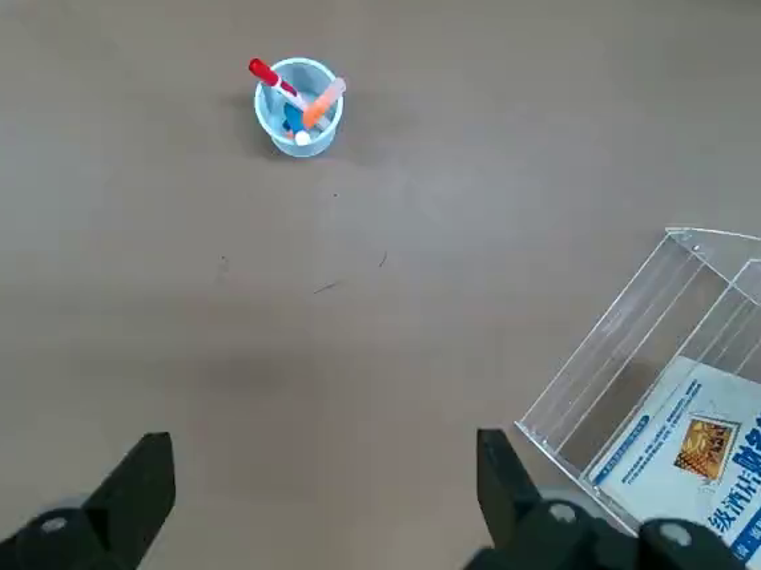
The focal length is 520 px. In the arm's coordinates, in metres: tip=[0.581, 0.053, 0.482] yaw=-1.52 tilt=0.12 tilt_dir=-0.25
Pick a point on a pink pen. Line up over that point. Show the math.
Pink pen: pixel (260, 71)
Going straight down, the gripper lands at: (339, 296)
Offset right in the image ≈ -0.075 m
Offset up in the image ≈ 0.230 m
Image right, in the arm's axes = (cos(yaw), sin(yaw)) = (cos(-1.52), sin(-1.52)) = (0.051, -0.999)
Image up, in the arm's axes = (-sin(yaw), cos(yaw)) = (0.999, 0.051)
Move = offset right × image right + offset up × image up = -0.075 × (0.051, -0.999) + 0.230 × (0.999, 0.051) = (0.226, 0.087) m
Target = tip + move = (0.581, 0.053) + (0.226, 0.087) = (0.807, 0.140) m
Distance to move = √(0.226² + 0.087²) = 0.242 m
Lined up before moving (within 0.02 m)? 0.242 ≥ 0.02, so no
